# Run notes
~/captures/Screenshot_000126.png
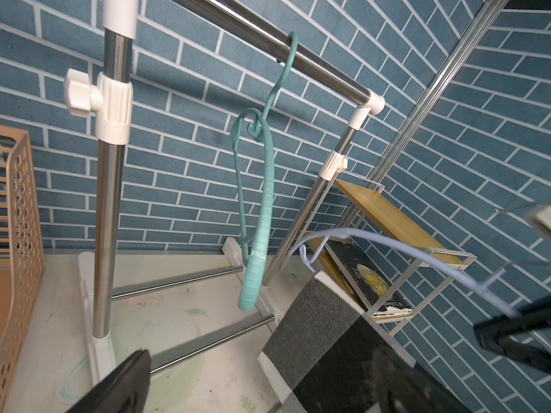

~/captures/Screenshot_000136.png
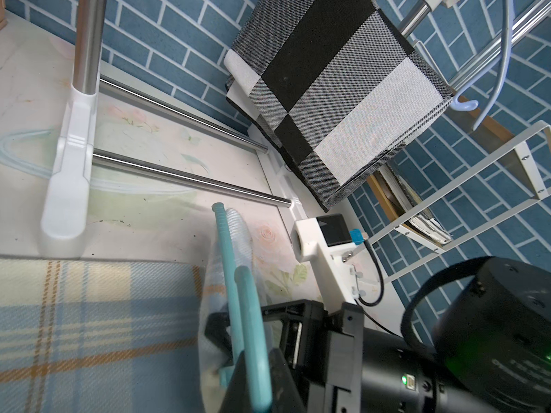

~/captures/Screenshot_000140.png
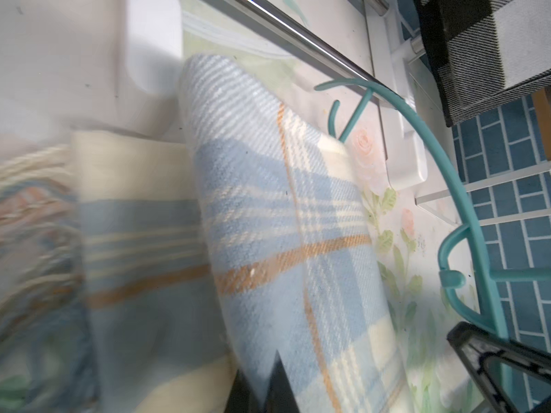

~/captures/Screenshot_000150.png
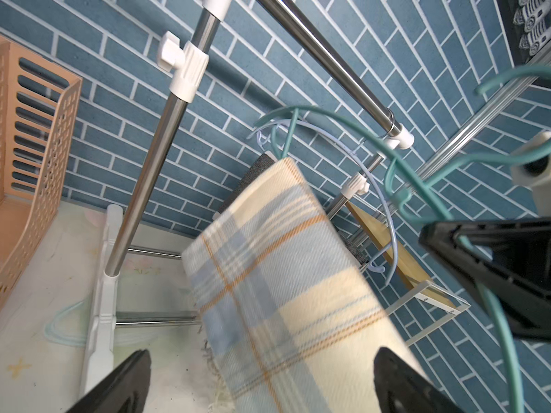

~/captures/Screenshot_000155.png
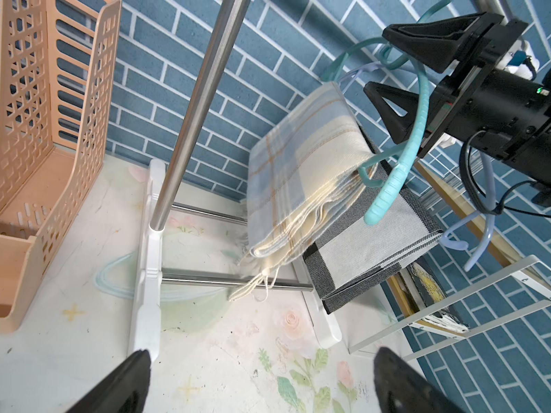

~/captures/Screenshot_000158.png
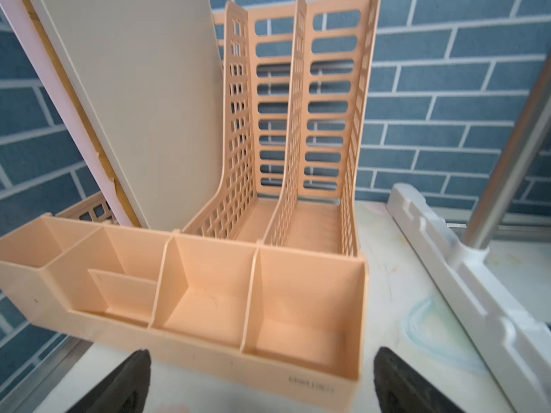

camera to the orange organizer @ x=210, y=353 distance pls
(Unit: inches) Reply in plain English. The orange organizer @ x=210, y=353 sits 6.4 inches from the camera.
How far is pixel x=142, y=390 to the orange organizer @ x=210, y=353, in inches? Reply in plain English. The distance of pixel x=142, y=390 from the orange organizer @ x=210, y=353 is about 3.6 inches.
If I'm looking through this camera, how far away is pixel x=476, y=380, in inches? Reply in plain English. From where the picture was taken, pixel x=476, y=380 is about 7.8 inches away.
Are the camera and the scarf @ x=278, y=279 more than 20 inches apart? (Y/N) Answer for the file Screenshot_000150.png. N
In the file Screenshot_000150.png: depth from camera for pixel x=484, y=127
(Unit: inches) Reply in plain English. The range from the camera to pixel x=484, y=127 is 28.6 inches.
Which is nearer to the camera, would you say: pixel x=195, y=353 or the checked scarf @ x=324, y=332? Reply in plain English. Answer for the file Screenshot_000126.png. Comparing pixel x=195, y=353 with the checked scarf @ x=324, y=332, the nearer to the camera is the checked scarf @ x=324, y=332.
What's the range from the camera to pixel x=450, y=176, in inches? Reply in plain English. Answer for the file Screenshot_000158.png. Measured from the camera, pixel x=450, y=176 is 17.2 inches away.
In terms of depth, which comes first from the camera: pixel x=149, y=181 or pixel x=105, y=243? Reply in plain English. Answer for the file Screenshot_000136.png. Weighing pixel x=149, y=181 against pixel x=105, y=243 for camera distance, the nearer is pixel x=105, y=243.
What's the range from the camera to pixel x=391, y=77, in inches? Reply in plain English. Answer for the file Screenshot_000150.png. Pixel x=391, y=77 sits 22.9 inches from the camera.
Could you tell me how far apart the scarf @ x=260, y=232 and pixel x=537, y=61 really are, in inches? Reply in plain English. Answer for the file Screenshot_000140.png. The vector from the scarf @ x=260, y=232 to pixel x=537, y=61 has a length of 14.6 inches.
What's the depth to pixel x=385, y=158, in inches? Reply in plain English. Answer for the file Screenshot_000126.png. The distance from the camera to pixel x=385, y=158 is 32.2 inches.
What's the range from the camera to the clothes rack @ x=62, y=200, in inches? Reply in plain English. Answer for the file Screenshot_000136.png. Along the camera's viewing axis, the clothes rack @ x=62, y=200 is 8.0 inches out.
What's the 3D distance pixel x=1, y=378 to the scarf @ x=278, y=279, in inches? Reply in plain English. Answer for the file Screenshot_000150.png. The real-world distance between pixel x=1, y=378 and the scarf @ x=278, y=279 is approximately 14.9 inches.
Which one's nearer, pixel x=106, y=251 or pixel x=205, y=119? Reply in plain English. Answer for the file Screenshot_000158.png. Comparing pixel x=106, y=251 with pixel x=205, y=119, the nearer to the camera is pixel x=106, y=251.
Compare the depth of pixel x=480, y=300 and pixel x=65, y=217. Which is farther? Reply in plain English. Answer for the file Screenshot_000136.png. Depth comparison of pixel x=480, y=300 and pixel x=65, y=217: the farther is pixel x=65, y=217.
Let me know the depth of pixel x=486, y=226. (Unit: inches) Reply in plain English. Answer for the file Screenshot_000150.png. The camera's distance to pixel x=486, y=226 comes out to 6.4 inches.
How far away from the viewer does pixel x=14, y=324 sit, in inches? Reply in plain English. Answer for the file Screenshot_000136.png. Relative to the camera, pixel x=14, y=324 sits at a depth of 6.0 inches.
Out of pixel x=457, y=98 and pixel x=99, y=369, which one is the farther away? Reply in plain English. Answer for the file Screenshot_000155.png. From the camera's viewpoint, the farther of pixel x=457, y=98 and pixel x=99, y=369 is pixel x=99, y=369.
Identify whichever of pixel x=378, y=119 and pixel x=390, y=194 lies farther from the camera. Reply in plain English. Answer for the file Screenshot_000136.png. Comparing how far pixel x=378, y=119 and pixel x=390, y=194 are from the camera, the farther is pixel x=390, y=194.
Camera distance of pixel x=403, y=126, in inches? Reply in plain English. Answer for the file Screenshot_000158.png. Measured from the camera, pixel x=403, y=126 is 16.0 inches away.
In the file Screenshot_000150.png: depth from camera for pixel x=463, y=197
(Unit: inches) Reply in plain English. The image puts pixel x=463, y=197 at a depth of 28.0 inches.
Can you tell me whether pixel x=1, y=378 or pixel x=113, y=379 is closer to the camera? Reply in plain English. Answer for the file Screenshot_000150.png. Of pixel x=1, y=378 and pixel x=113, y=379, the one in front from the camera's view is pixel x=113, y=379.
